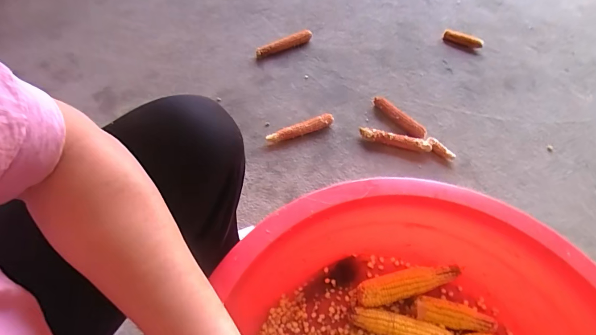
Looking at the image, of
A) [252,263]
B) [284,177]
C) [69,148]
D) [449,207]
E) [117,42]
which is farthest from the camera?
[117,42]

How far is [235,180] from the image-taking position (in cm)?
36.1

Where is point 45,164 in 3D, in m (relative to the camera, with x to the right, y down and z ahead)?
(-0.166, -0.002, 0.223)

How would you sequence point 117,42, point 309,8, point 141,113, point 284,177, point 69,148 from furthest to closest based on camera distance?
1. point 309,8
2. point 117,42
3. point 284,177
4. point 141,113
5. point 69,148

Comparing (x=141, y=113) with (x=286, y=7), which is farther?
(x=286, y=7)

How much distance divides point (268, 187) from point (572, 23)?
1.178 metres

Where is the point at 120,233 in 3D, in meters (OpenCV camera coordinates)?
(-0.123, 0.046, 0.234)

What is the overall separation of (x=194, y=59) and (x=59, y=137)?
2.633 ft

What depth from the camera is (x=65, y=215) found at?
0.230 metres

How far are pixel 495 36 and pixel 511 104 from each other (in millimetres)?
313

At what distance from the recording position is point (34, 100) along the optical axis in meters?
0.224

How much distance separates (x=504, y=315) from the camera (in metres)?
0.639

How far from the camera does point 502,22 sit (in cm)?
116.5

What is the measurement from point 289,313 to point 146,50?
80.3cm

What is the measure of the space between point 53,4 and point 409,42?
1.113m

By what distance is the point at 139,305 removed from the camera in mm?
241

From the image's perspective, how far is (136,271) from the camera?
0.238 meters

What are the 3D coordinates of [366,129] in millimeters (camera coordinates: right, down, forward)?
(173, -97, 862)

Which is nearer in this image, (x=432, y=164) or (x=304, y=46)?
(x=432, y=164)

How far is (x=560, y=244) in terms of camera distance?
1.767ft

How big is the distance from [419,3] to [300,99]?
627 millimetres

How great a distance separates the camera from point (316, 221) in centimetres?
58.2

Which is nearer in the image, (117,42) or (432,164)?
(432,164)
